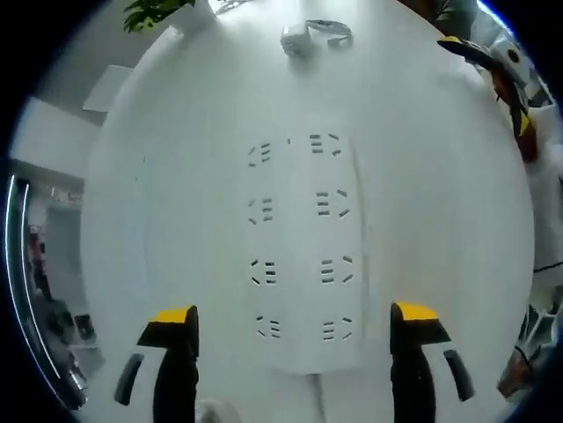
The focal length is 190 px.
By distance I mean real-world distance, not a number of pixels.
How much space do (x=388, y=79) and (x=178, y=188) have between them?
0.931ft

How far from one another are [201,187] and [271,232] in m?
0.108

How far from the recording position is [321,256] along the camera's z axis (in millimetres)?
125

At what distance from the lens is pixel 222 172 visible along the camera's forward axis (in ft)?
0.590

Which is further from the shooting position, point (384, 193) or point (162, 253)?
point (162, 253)

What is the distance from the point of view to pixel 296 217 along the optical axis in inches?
5.06

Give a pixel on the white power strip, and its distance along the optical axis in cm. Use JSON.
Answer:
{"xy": [301, 256], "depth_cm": 12.7}

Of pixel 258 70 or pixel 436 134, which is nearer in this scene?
pixel 436 134

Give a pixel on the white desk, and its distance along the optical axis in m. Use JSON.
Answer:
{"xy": [440, 220], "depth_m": 0.131}

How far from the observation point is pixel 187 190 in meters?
0.189

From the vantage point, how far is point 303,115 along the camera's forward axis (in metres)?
0.168

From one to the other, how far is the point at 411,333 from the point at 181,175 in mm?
252

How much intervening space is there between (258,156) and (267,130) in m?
0.056

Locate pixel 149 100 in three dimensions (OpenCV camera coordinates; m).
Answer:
(-0.289, -0.250, 0.243)

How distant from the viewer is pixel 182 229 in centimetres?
18.6

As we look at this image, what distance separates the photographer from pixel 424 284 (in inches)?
5.11

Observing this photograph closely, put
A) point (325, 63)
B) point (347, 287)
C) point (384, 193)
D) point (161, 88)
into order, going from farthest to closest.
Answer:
point (161, 88) > point (325, 63) > point (384, 193) > point (347, 287)

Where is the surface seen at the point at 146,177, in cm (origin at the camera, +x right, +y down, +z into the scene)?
(-21.2, -6.4, 21.3)

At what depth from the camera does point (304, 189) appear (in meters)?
0.129
